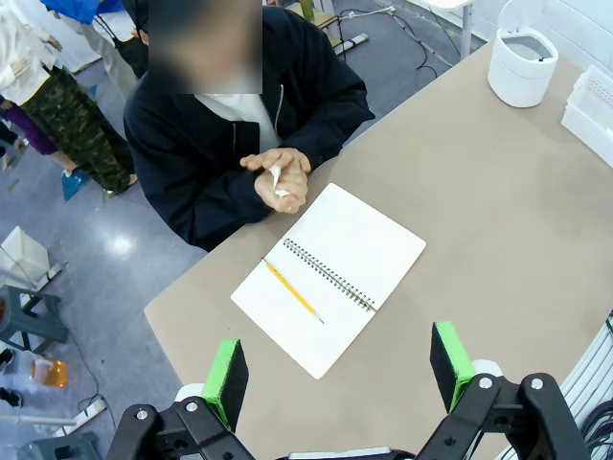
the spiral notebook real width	282 millimetres
